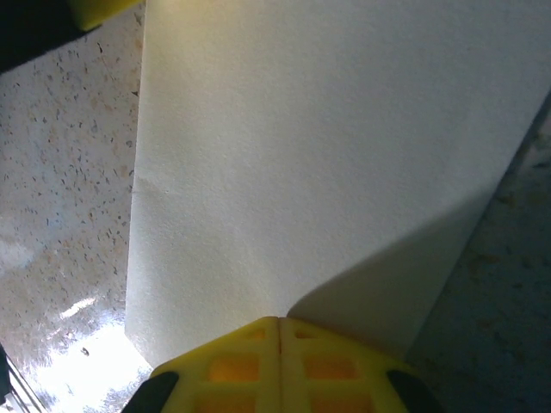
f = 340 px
[request] How much is the distance from the spot at pixel (188, 358) to the spot at pixel (237, 379), in meters? Answer in JSON.
[reply] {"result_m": 0.012}
[request] How much is the distance from the spot at pixel (245, 133) to the spot at pixel (463, 281), in meters? Answer in JSON.
[reply] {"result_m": 0.058}
[request] How much is the distance from the spot at pixel (117, 286) to the spot at pixel (435, 150), in meters? Answer in JSON.
[reply] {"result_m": 0.134}
[request] Could you estimate how far the spot at pixel (245, 133) is from the camera, in meters? Answer in JSON.
[reply] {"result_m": 0.084}
[request] Depth to the spot at pixel (435, 150), please. Answer in meters. Answer in JSON.
[reply] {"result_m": 0.060}
[request] In this picture, how far from the camera is the spot at pixel (237, 379), in meters? Answer in JSON.
[reply] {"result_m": 0.073}
